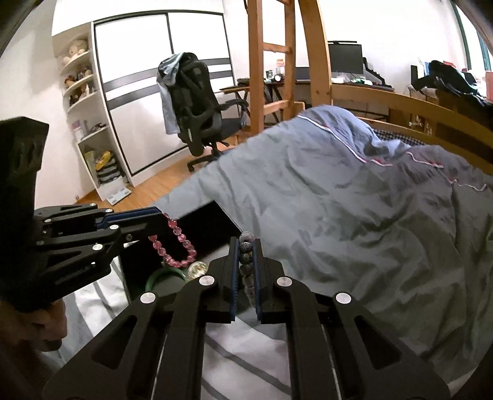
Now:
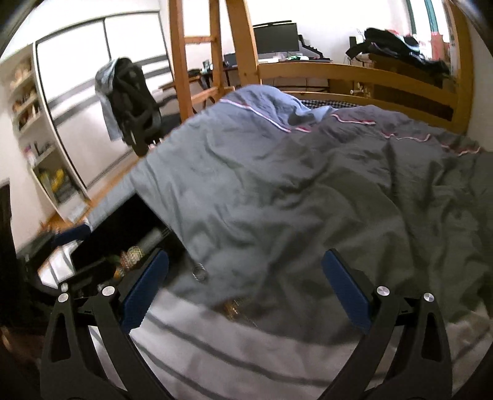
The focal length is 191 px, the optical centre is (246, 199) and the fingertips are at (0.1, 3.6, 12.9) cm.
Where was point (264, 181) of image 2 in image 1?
[349, 213]
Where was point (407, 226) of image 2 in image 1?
[465, 277]
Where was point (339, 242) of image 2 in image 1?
[413, 287]
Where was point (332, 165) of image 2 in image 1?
[412, 208]
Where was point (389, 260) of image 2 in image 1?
[450, 309]
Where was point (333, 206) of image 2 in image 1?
[410, 250]
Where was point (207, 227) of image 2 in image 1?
[291, 253]
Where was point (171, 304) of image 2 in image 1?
[241, 333]
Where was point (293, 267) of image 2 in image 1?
[373, 308]
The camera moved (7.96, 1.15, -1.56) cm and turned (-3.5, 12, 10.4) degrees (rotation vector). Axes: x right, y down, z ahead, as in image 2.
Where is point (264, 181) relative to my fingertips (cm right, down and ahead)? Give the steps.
Match in image 1: (349, 213)
Lens distortion: too large to triangulate
Depth by eye ≈ 34.2 cm
Right of the camera = (x - centre x) · depth / focal length = (264 - 246) · 34.2 / 191 = 3.2 cm
Down from the camera = (y - centre y) · depth / focal length = (181 - 199) · 34.2 / 191 = -3.2 cm
From the fingertips = (right, down, depth) - fingertips = (3.2, -3.2, 34.2) - (0.1, 3.6, 12.9) = (3.1, -6.8, 21.3) cm
Between the fingers? no
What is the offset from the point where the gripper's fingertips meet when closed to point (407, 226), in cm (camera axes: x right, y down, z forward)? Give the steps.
Match in image 1: (465, 277)
Lens distortion: too large to triangulate
Depth by eye ≈ 21.0 cm
Right of the camera ≈ 24.4 cm
Down from the camera ≈ 4.1 cm
From the fingertips = (right, down, depth) - fingertips = (24.4, 4.1, 21.0) - (0.1, 3.6, 12.9) = (24.3, 0.5, 8.1) cm
Between the fingers? no
